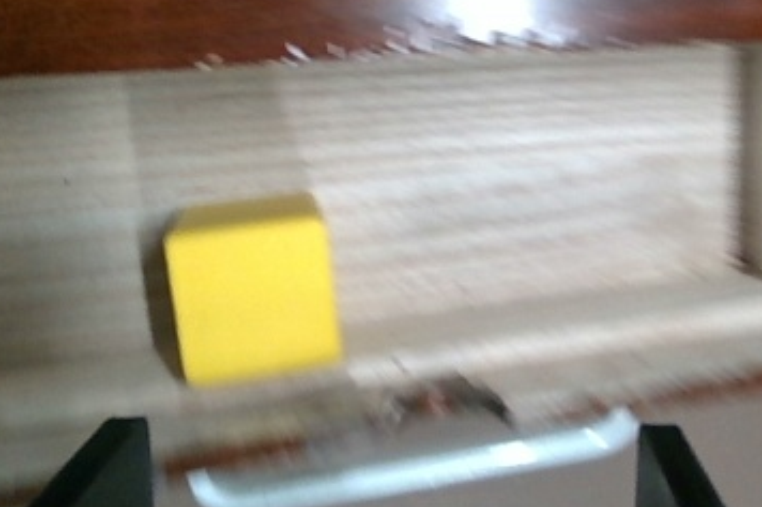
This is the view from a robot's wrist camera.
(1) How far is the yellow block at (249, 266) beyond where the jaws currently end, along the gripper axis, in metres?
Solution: around 0.098 m
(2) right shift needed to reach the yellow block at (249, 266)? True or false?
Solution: false
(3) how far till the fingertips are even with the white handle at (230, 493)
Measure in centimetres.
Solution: around 10.8 cm
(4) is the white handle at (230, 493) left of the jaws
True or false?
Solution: true
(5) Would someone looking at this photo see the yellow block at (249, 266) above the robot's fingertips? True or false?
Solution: true
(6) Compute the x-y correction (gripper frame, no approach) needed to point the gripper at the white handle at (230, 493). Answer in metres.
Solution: 0.065 m left; 0.072 m down
